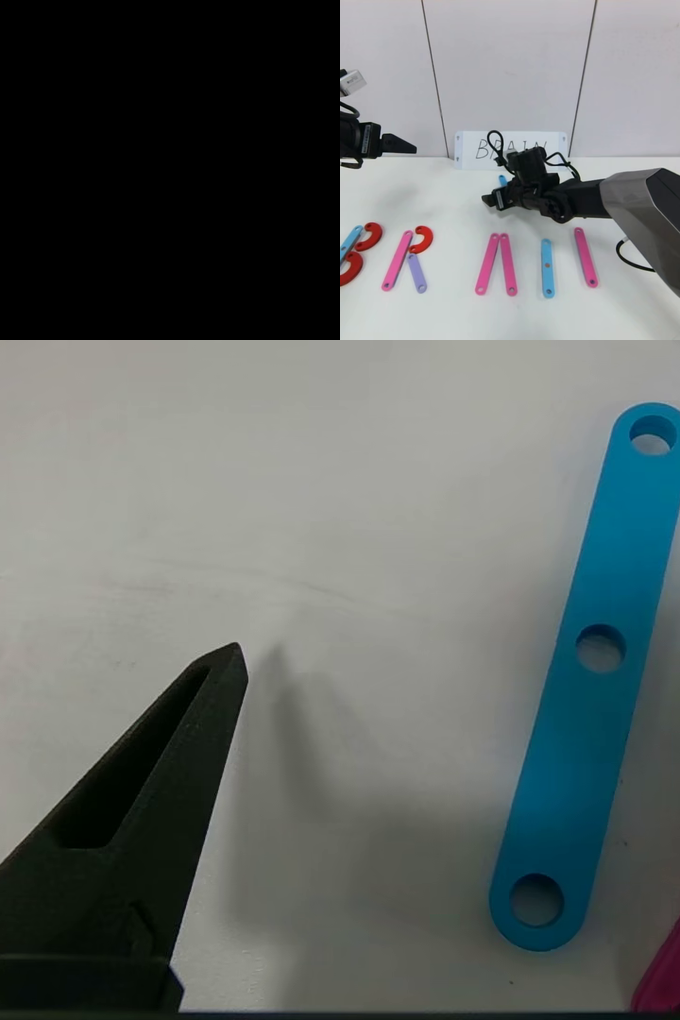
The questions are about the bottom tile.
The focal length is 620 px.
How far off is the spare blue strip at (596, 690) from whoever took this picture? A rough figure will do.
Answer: about 114 mm
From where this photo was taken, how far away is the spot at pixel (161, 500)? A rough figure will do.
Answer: about 162 mm
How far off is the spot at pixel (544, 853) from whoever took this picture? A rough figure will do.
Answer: about 109 mm
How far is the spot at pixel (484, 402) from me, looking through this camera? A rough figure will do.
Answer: about 147 mm
